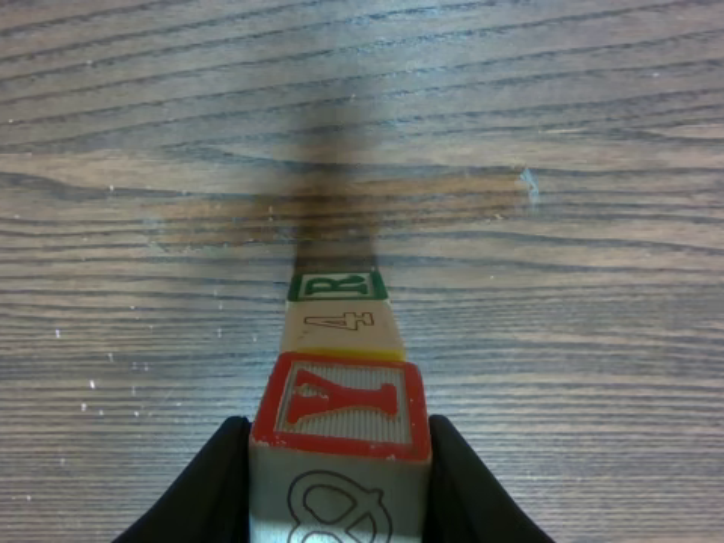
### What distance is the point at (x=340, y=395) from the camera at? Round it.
In camera coordinates, the point at (x=340, y=395) has a depth of 9 centimeters.

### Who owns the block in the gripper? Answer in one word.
Unknown

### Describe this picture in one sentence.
A black gripper holds a toy block with a red-framed letter I on one face and an ampersand on another, with more pale blocks lined up beyond it, including one with a green-framed R, above a brown wood-grain surface.

